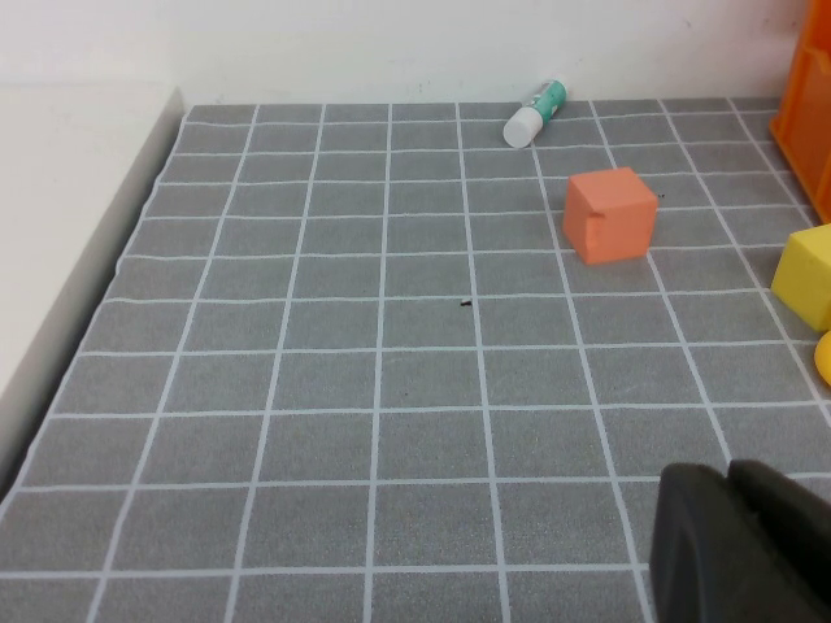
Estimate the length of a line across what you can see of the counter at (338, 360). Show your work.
Actual span ≈ 35.2 cm
Edges: (73, 361), (810, 359)
Apparent span = sqrt((810 - 73)^2 + (361 - 359)^2) = 737 px
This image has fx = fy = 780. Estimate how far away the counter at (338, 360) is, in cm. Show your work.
Distance = focal length * actual span / apparent span = 780 * 35.2 / 737 = 37.3 cm
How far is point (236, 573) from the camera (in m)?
0.294
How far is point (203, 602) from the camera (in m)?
0.285
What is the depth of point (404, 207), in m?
0.481
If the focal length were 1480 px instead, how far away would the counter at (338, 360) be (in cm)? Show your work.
Distance = focal length * actual span / apparent span = 1480 * 35.2 / 737 = 70.7 cm
